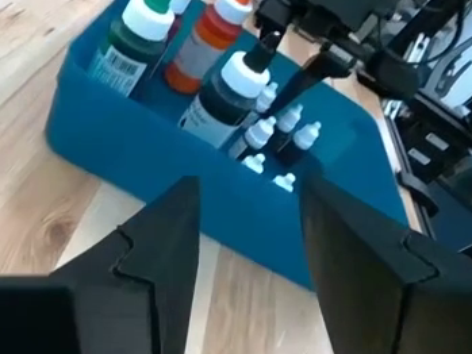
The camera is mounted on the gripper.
How far must the end effector move forward until its tips are level with the small bottle located at (296,147)? Report lengths in centimeters.
26 cm

How far ahead of your fingertips is the blue tray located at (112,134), counting only the way the gripper faces? Report lengths in centimeters.
13 cm

How far must the end effector move forward until its tips are level with the small white cap located at (245,81)? Report lengths in centimeters.
16 cm

Quick one: lateral offset from the jaws to the small bottle located at (296,147)? Report lengths in centimeters.
right: 6 cm

Does reaching the blue tray mean moving the hand left or right?
left

